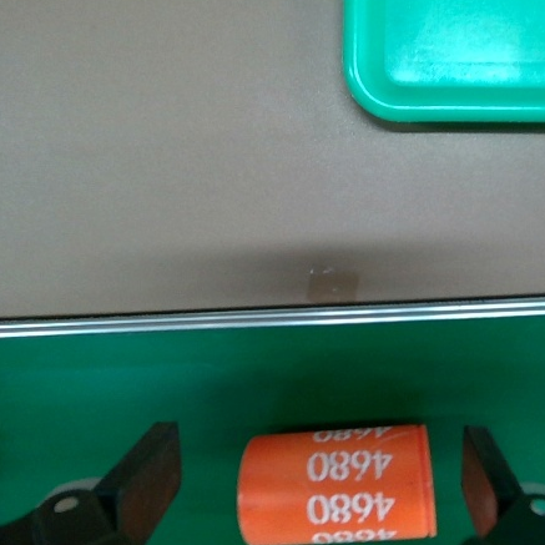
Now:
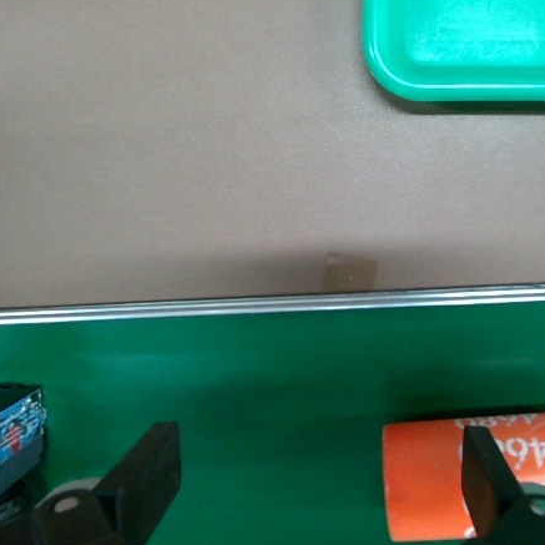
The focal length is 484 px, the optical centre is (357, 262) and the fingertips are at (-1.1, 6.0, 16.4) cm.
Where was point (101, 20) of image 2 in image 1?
[91, 39]
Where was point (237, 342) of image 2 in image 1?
[228, 352]
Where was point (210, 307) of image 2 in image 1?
[201, 320]
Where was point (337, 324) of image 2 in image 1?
[326, 337]
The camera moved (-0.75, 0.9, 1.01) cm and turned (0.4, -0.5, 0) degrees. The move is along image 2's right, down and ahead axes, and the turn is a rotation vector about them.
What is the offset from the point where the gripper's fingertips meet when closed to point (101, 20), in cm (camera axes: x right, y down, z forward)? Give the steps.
Match in image 1: (91, 39)
Lens distortion: small
Without the rotation = (91, 39) rotated by (-0.4, 0.5, 0) degrees = (97, 44)
Shift in y = 44 − 20 = 24 px
Pixels from centre = 44 − 262 = -218 px
Depth = (focal length × move down − pixels from centre × move ahead) ÷ shift = (484 × 0.9 − (-218) × 1.01) ÷ 24 = (435.6 − (-220.18)) ÷ 24 = 655.78 ÷ 24 = 27.3 cm
Right of the camera ≈ -14.6 cm
Down from the camera ≈ -13.8 cm
From the fingertips = (right, down, depth) − fingertips = (-14.6, -13.8, 27.3) − (-1.1, 6.0, 16.4) = (-13.5, -19.8, 10.9) cm
Between the fingers? no
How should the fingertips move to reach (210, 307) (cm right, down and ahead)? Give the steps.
Match in image 1: (201, 320)
Lens distortion: small
Without the rotation = (201, 320) rotated by (-0.4, 0.5, 0) degrees = (206, 323)
Shift in y = 323 − 307 = 16 px
Pixels from centre = 323 − 262 = 61 px
Depth = (focal length × move down − pixels from centre × move ahead) ÷ shift = (484 × 0.9 − 61 × 1.01) ÷ 16 = (435.6 − 61.61) ÷ 16 = 373.99 ÷ 16 = 23.4 cm
Right of the camera = (x − centre x) × depth ÷ focal length = (210 − 357) × 23.4 ÷ 484 = -7.1 cm
Down from the camera = (y − centre y) × depth ÷ focal length = (307 − 262) × 23.4 ÷ 484 = 2.2 cm
From the fingertips = (right, down, depth) − fingertips = (-7.1, 2.2, 23.4) − (-1.1, 6.0, 16.4) = (-6.0, -3.8, 7.0) cm
Between the fingers? no
